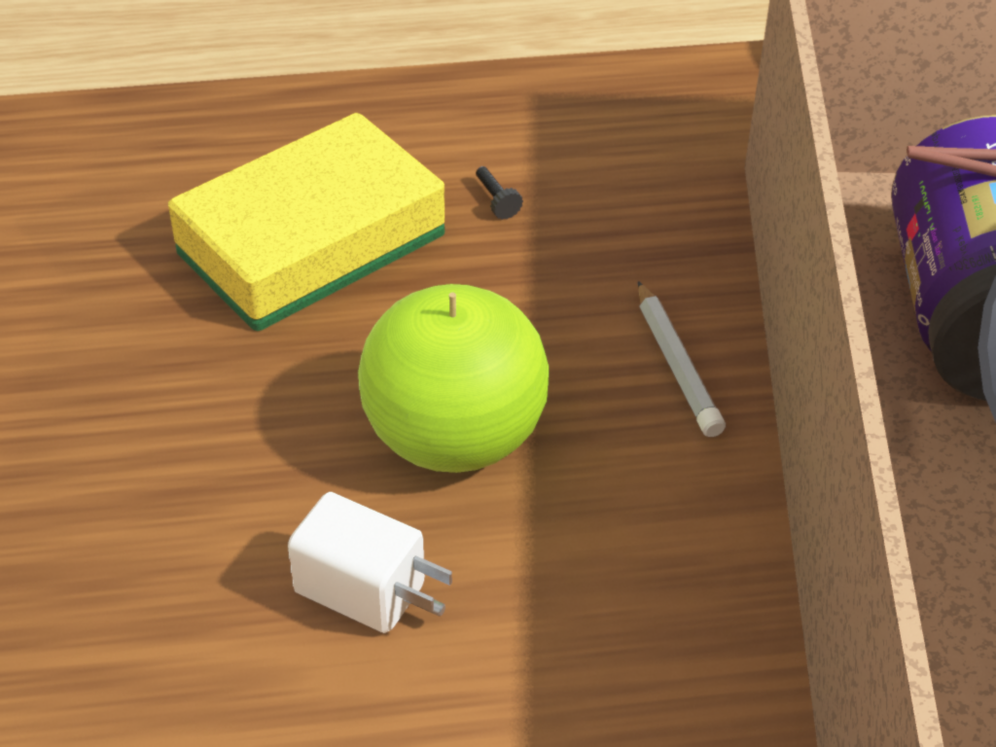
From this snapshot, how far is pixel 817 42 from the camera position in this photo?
0.705 meters

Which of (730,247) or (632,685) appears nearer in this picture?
(632,685)

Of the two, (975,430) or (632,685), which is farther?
(975,430)

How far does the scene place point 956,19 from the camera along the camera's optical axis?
0.695 meters

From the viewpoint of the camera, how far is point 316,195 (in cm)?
69.9

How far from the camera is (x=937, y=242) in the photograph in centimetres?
63.9

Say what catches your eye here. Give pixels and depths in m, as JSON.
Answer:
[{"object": "sponge", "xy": [307, 220], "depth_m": 0.688}, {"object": "plug", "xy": [361, 563], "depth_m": 0.563}]

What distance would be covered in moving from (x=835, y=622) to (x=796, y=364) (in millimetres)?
119

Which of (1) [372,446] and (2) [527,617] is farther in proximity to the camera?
(1) [372,446]

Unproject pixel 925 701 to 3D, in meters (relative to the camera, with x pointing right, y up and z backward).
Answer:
(0.110, -0.084, -0.425)

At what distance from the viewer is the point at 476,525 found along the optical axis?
0.616 meters

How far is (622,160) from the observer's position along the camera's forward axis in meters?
0.765

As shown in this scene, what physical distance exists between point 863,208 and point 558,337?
159mm

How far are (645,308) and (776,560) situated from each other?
132 millimetres

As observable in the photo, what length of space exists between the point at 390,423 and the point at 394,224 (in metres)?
0.129

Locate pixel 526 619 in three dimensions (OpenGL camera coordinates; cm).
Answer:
(1.0, -8.7, -58.7)

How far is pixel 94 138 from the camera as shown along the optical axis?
2.535ft

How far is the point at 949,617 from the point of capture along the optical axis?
585 millimetres
